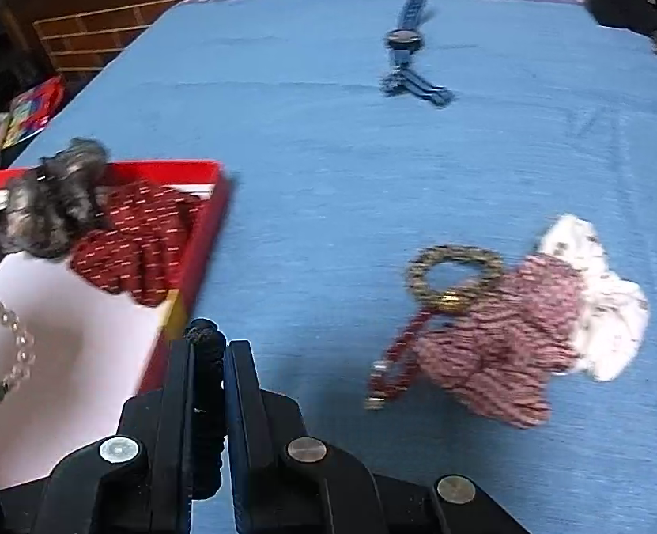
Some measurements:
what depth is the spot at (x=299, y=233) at 0.322 meters.
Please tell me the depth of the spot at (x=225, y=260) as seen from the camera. 0.312 meters.
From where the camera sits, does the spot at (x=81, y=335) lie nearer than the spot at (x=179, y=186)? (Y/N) Y.
